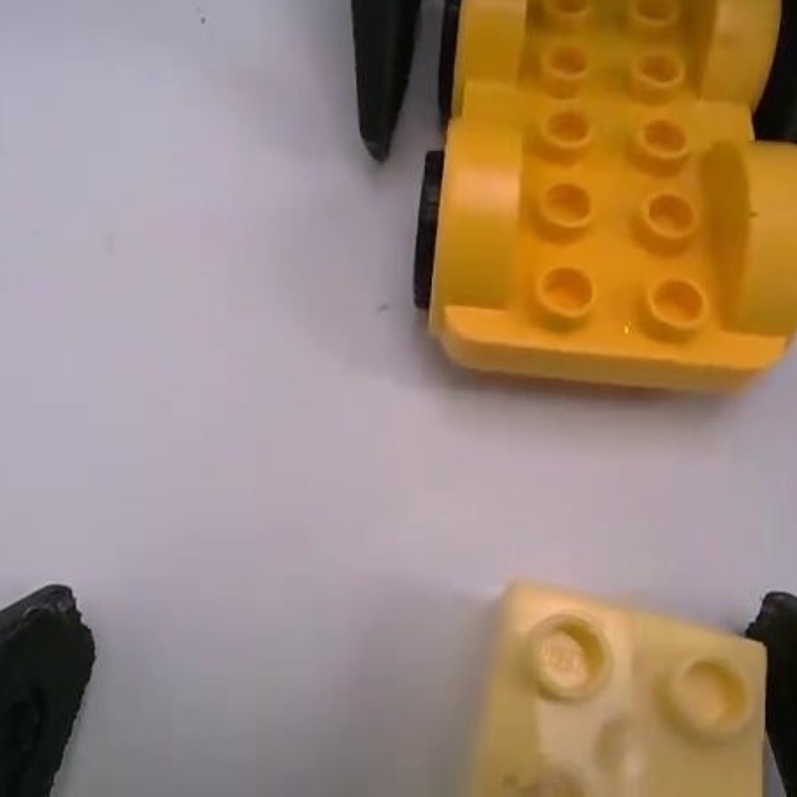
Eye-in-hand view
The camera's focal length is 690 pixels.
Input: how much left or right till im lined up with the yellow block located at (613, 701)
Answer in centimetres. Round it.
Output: 2 right
